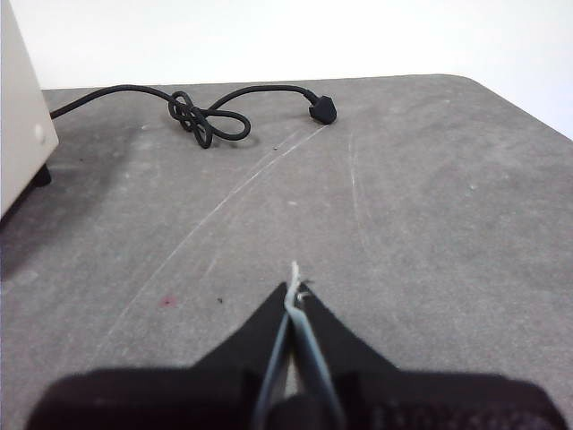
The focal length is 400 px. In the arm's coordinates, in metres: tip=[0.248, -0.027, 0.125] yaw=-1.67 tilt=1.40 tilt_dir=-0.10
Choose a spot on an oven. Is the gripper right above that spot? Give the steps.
Oven: pixel (18, 124)
Where the gripper would land: below the picture
Gap right in the picture ~ -0.236 m
Gap up in the picture ~ 0.239 m
Picture right, in the arm's axes = (cos(yaw), sin(yaw)) = (cos(-1.67), sin(-1.67)) = (-0.099, -0.995)
Picture up, in the arm's axes = (-sin(yaw), cos(yaw)) = (0.995, -0.099)
Move = gap right * picture right + gap up * picture up = -0.236 * (-0.099, -0.995) + 0.239 * (0.995, -0.099) = (0.261, 0.211) m
New position = tip + move = (0.248, -0.027) + (0.261, 0.211) = (0.509, 0.184) m
Length of the move = sqrt(0.261**2 + 0.211**2) = 0.336 m
Lined up (within 0.02 m)? 0.336 >= 0.02, so no
